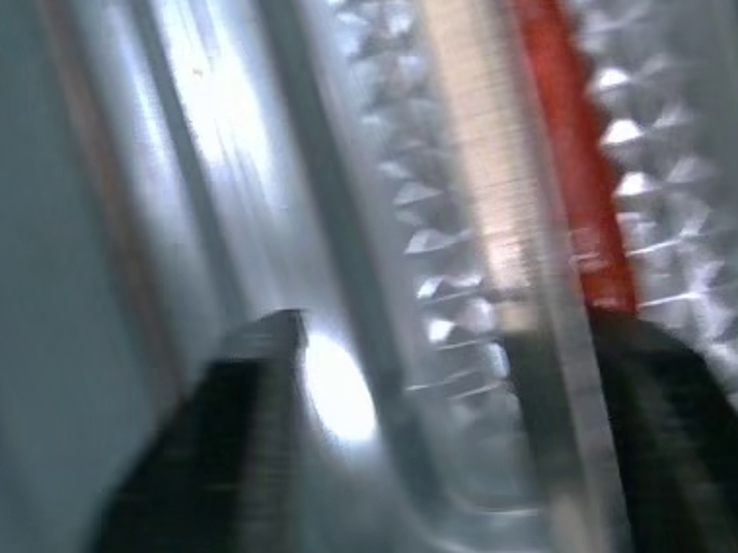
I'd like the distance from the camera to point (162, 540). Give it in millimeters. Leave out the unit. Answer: 62
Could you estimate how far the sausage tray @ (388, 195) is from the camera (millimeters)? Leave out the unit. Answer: 208
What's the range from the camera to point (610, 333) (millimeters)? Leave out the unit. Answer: 75
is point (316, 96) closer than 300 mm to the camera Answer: yes
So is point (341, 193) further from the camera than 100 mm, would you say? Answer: yes
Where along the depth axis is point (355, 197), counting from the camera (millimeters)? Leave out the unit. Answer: 210
